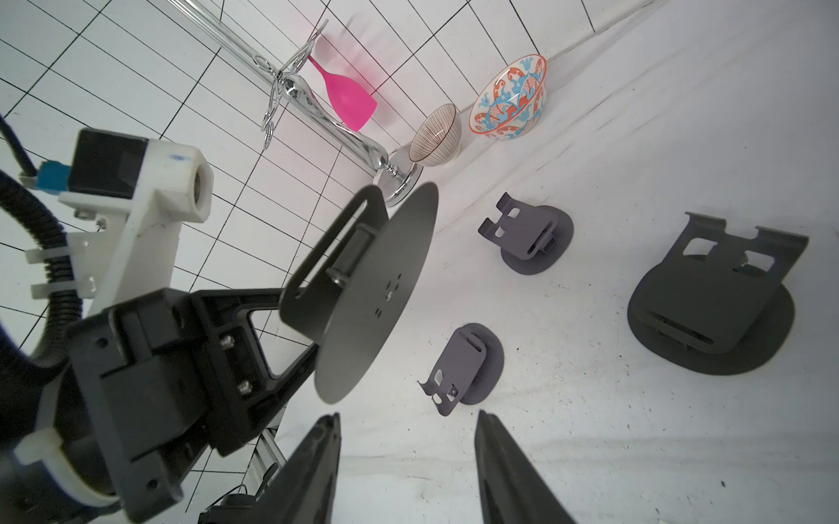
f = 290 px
Q1. what's the side-to-side gap from the fingers to the grey stand @ (x=467, y=370)
A rough figure will do. Spell it out.
A1. six centimetres to the right

Q2. Q: lateral offset of the black stand @ (x=712, y=310) from the end effector's fingertips. A rough figure will do. Spell it out.
A2. twenty centimetres to the right

Q3. gripper pushed 30 centimetres where it points... still short of the grey stand @ (x=467, y=370)?
A3. no

